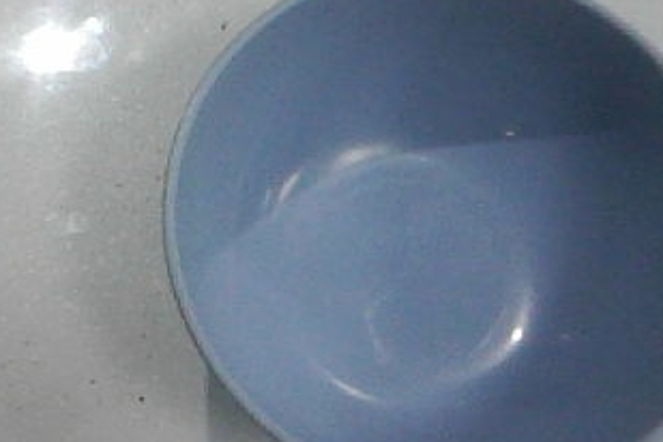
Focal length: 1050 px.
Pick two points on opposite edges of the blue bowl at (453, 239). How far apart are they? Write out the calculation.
Physical size ~ 13.4 cm
Opposite edges: (249, 30), (651, 432)
Size in the image = sqrt((651 - 249)**2 + (432 - 30)**2) = 569 px
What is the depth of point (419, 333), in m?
0.293
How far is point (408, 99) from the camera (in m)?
0.294
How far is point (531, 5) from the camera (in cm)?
26.9
